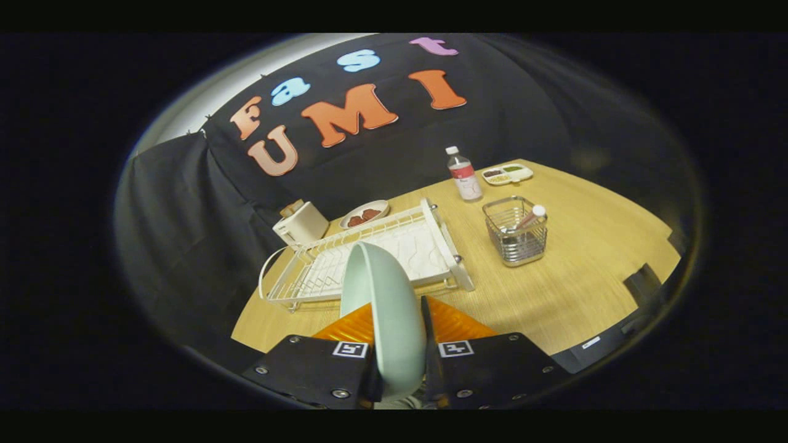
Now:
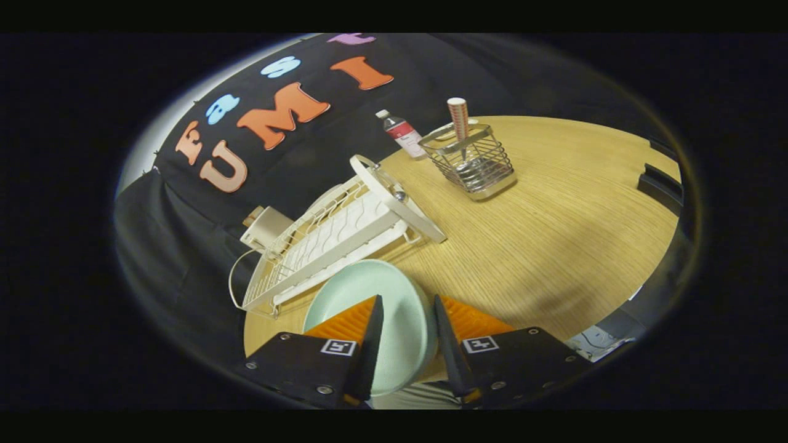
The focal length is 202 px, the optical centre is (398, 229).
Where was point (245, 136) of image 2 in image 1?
[306, 127]
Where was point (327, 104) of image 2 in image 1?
[396, 116]
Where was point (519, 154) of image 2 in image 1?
[556, 228]
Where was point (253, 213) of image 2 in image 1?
[293, 206]
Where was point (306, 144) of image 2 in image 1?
[363, 151]
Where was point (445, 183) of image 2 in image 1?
[486, 238]
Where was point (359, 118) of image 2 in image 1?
[422, 137]
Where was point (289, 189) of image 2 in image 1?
[331, 188]
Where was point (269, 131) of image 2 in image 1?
[331, 129]
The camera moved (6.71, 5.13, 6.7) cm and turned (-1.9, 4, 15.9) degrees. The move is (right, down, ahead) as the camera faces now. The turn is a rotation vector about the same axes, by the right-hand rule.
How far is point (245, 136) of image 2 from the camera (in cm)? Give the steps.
Same point in image 1: (306, 127)
Lens distortion: too large to triangulate
Depth by eye ≈ 56.2 cm
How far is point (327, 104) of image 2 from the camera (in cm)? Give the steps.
Same point in image 1: (396, 116)
Lens distortion: too large to triangulate
Depth by eye ≈ 57.5 cm
